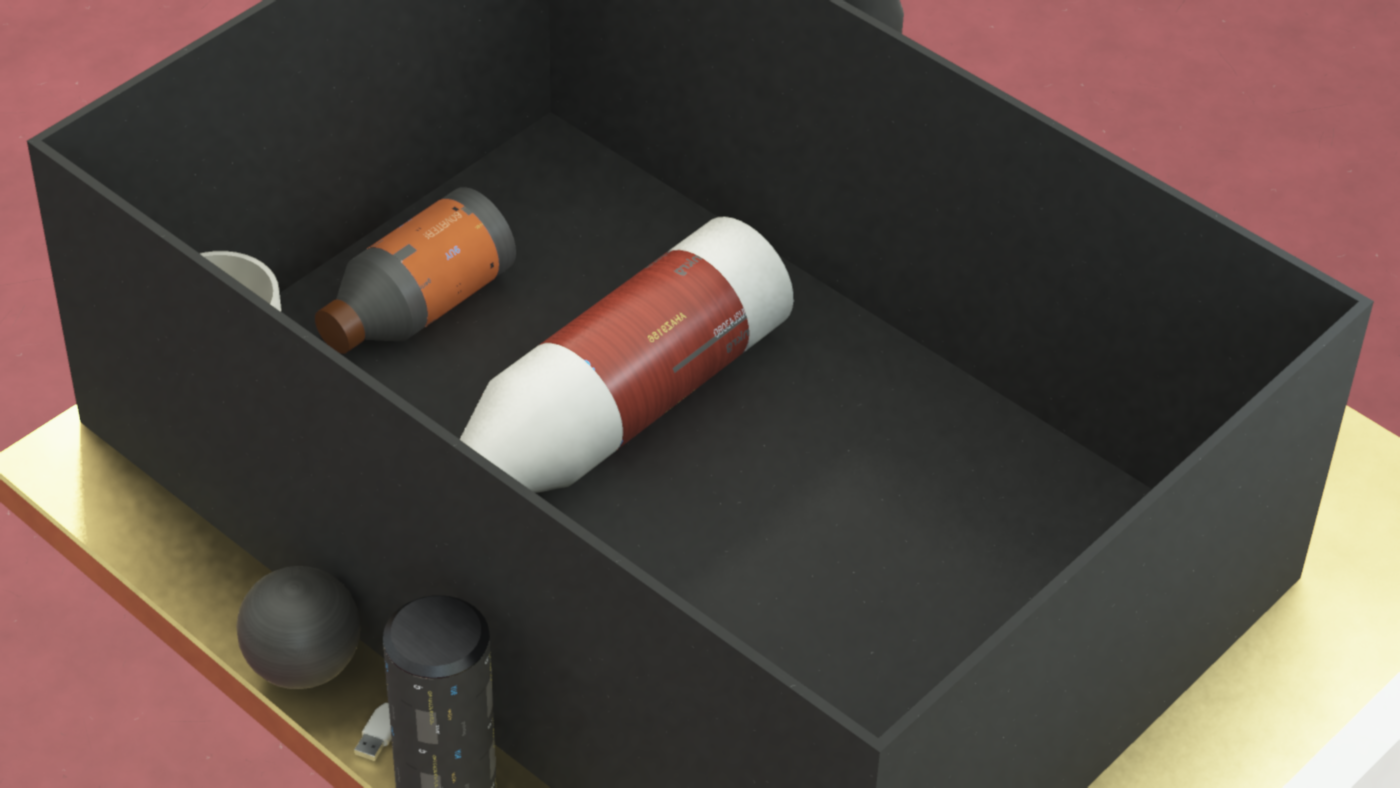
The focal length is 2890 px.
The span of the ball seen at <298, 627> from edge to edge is 7 centimetres.
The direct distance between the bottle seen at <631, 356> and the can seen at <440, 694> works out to 30 centimetres.
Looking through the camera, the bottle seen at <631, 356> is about 167 centimetres away.
